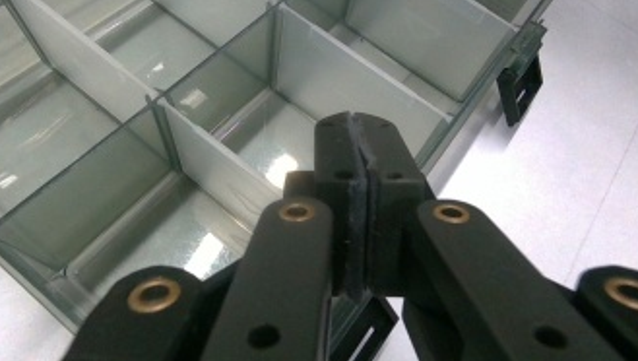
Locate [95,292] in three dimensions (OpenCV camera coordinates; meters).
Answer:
(-0.066, 0.033, 0.124)

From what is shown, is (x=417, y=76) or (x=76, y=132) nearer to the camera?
(x=76, y=132)

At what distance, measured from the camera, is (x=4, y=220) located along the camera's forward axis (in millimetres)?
92

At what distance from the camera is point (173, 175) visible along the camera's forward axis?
0.14 m

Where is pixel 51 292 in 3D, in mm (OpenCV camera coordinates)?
(-55, 23, 86)

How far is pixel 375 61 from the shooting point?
0.594ft

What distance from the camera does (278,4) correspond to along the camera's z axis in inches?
5.06

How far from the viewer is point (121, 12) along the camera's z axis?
17.1cm

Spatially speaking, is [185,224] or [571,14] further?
[571,14]

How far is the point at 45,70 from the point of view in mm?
155

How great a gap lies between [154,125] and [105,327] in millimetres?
75

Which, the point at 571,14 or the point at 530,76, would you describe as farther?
the point at 571,14

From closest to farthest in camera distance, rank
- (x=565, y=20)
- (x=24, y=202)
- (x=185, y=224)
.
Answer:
(x=24, y=202), (x=185, y=224), (x=565, y=20)

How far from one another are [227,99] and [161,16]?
0.06 metres

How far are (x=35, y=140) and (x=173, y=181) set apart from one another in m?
0.05

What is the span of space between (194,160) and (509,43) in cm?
10.7

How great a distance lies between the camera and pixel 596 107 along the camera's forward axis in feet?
0.62

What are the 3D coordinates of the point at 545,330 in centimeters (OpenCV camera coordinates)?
(2.6, 1.7, 4.7)

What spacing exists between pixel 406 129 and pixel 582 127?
0.334 ft

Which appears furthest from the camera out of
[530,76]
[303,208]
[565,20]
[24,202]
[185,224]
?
[565,20]

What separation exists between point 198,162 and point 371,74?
56 mm

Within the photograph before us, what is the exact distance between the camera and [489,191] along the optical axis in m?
0.16

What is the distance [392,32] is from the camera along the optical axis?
0.17 meters
